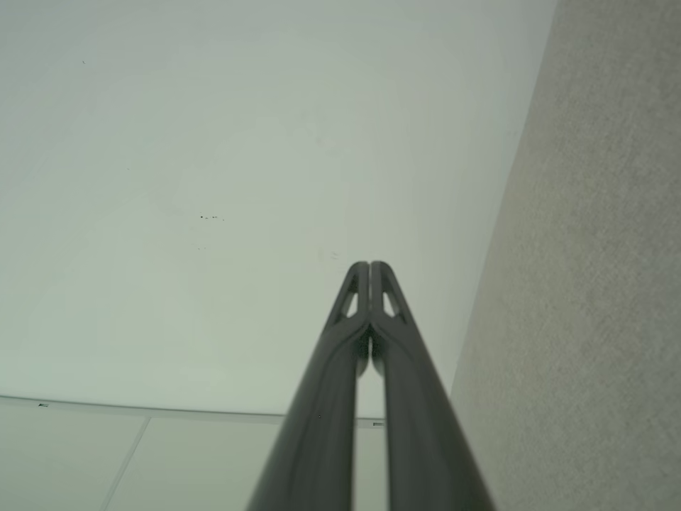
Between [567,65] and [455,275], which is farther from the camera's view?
[455,275]

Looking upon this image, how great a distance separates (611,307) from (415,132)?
1.209 ft

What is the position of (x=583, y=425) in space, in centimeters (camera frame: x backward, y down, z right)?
(-20.6, 10.9, 15.6)

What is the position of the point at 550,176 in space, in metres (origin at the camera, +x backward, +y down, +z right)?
(-0.249, -0.061, 0.160)

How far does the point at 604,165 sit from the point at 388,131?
1.092 feet

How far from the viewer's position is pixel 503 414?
0.333 m

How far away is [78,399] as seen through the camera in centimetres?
80.1

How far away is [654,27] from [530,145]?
0.138 m

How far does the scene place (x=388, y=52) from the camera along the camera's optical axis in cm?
44.4

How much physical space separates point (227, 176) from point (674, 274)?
52.7cm

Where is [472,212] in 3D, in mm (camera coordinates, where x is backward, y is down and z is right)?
(-538, -69, 212)

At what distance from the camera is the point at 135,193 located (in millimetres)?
564

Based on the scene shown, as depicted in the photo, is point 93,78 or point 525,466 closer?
point 525,466

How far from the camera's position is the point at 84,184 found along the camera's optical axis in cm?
56.3

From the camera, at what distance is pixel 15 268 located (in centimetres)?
64.9

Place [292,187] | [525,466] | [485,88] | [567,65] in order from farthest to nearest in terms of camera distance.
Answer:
1. [292,187]
2. [485,88]
3. [525,466]
4. [567,65]

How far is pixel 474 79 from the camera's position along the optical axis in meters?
0.452

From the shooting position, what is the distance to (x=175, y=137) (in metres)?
0.517

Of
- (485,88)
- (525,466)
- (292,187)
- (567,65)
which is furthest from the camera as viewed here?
(292,187)

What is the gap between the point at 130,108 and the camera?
505mm

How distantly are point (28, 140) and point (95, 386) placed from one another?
522 millimetres

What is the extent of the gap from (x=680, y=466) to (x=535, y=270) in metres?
0.158

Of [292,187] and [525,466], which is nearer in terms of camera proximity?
[525,466]
